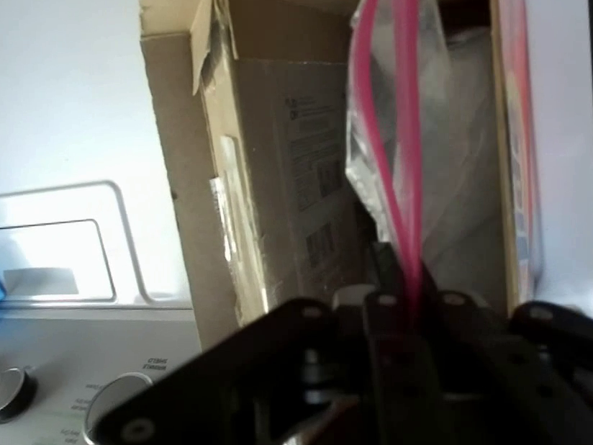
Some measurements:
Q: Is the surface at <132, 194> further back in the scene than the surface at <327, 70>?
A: Yep.
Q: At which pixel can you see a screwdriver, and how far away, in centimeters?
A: I can't tell, because I don't see any screwdriver.
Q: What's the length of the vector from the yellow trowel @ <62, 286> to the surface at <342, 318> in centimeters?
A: This photo doesn't show any yellow trowel.
